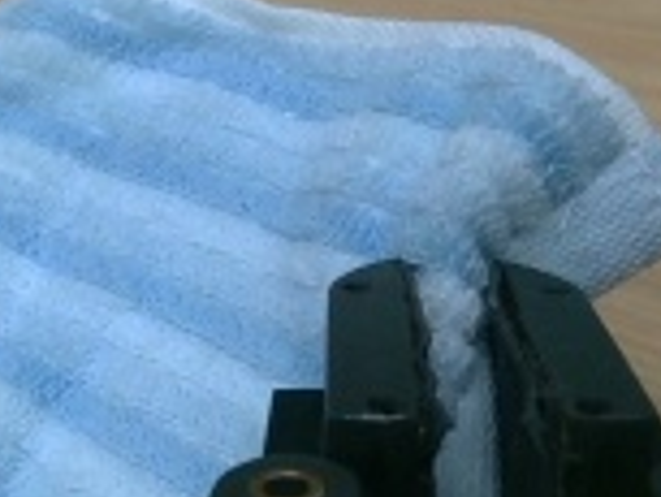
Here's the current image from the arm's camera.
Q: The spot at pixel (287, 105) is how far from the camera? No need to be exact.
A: About 14 centimeters.
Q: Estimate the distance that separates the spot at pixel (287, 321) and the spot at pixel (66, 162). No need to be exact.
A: About 6 centimeters.
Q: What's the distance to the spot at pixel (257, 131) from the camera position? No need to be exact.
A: About 14 centimeters.
